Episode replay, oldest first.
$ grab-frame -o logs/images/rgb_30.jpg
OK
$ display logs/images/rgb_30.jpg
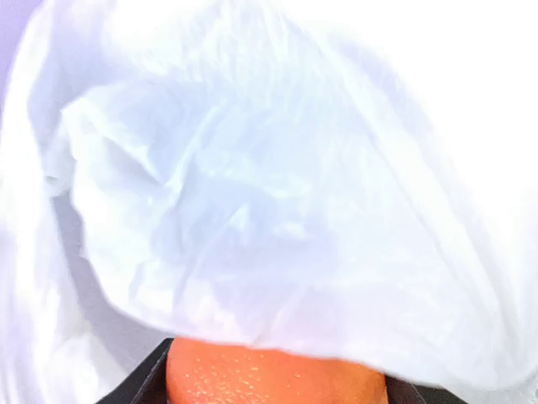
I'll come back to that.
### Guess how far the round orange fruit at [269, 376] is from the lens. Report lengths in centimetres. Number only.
5.3

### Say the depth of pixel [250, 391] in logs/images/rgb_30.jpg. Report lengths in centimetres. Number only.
5.2

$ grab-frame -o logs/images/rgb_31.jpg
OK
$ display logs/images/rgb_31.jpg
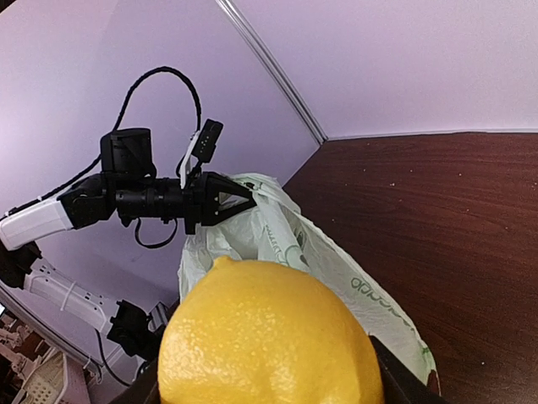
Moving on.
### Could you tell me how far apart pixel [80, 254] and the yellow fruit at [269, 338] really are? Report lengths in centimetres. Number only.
74.4

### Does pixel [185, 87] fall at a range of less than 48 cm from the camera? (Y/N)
N

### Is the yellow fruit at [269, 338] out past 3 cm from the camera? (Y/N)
Y

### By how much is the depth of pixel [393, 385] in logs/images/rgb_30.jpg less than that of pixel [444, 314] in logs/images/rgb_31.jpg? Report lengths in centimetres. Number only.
22.8

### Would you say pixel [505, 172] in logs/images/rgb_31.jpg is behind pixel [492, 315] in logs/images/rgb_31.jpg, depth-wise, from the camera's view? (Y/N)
Y

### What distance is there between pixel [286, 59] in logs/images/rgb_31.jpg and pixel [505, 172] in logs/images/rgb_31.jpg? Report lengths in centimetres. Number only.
66.0

